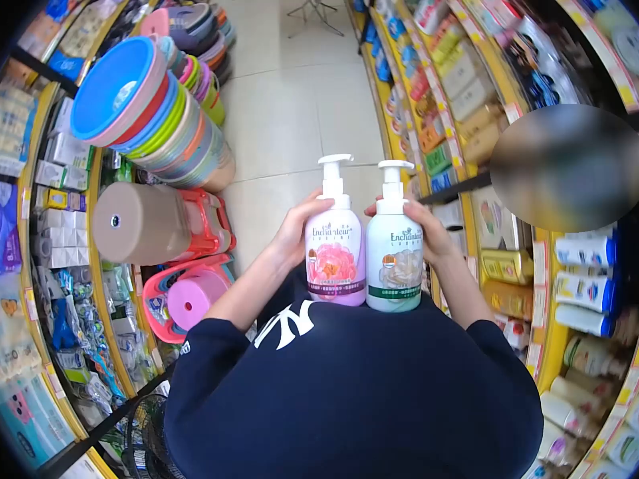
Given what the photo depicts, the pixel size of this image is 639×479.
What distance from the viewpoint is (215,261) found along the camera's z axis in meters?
1.14

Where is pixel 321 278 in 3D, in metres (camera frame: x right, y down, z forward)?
(0.003, 0.048, 0.299)

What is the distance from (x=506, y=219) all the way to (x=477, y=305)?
0.29 metres

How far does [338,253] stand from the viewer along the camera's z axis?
292 millimetres

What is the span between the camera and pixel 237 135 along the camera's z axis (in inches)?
54.05

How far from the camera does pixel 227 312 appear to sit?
31.8cm

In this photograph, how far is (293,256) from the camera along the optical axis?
0.32 m

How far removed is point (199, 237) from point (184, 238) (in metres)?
0.14

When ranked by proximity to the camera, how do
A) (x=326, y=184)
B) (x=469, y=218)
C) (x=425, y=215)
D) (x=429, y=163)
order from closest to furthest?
(x=425, y=215)
(x=326, y=184)
(x=469, y=218)
(x=429, y=163)

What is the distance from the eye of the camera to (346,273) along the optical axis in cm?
29.5

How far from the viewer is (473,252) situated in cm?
59.7

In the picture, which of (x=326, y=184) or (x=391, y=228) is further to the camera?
(x=326, y=184)

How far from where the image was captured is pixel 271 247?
0.31m

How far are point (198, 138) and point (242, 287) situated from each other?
0.76m

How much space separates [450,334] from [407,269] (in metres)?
0.10

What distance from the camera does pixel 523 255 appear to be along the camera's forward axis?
41.5 cm

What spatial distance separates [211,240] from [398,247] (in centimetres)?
94.2

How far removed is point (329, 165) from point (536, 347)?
0.56 meters

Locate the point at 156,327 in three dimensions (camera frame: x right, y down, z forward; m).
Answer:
(-0.696, 0.368, 0.821)

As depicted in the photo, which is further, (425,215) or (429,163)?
(429,163)

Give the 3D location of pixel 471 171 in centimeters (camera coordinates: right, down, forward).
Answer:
(42.3, -19.5, 57.1)

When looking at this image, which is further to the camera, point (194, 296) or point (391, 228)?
point (194, 296)

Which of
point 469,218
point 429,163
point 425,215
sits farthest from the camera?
point 429,163
